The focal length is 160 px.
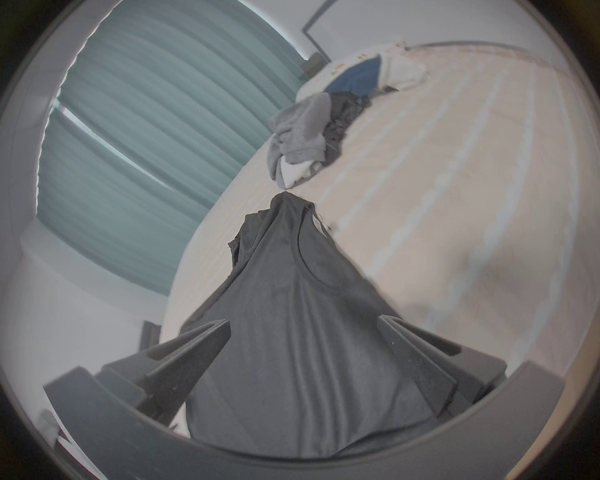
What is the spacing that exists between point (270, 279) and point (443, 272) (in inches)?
8.99

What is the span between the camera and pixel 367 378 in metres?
0.106

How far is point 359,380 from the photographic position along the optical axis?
0.358 ft

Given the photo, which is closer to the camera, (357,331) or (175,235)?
(357,331)

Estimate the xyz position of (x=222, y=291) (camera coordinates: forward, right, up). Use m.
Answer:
(0.344, -0.178, -0.118)

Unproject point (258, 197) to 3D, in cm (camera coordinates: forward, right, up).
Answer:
(48.8, -12.8, 13.1)

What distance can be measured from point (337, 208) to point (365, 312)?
15.1 cm

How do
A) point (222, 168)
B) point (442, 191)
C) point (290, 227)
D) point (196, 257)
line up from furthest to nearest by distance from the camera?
1. point (222, 168)
2. point (196, 257)
3. point (290, 227)
4. point (442, 191)

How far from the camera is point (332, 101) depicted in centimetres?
30.5

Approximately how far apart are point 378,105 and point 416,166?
274 mm

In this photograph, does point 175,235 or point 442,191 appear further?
point 175,235

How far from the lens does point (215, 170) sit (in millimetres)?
1319

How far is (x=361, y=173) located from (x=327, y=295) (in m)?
0.189

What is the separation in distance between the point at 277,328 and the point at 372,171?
0.861 feet

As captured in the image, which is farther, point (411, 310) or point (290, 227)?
point (290, 227)

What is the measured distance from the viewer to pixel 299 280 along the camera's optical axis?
0.214 m

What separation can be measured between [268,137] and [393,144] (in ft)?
4.630

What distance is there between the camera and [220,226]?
2.200 ft

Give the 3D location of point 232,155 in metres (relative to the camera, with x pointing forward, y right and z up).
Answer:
(1.290, -0.611, 0.763)

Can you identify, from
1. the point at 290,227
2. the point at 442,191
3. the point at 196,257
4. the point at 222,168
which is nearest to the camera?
the point at 442,191

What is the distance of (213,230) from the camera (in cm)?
74.1

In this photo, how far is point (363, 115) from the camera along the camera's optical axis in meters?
0.321

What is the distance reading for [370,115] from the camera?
30.1 centimetres
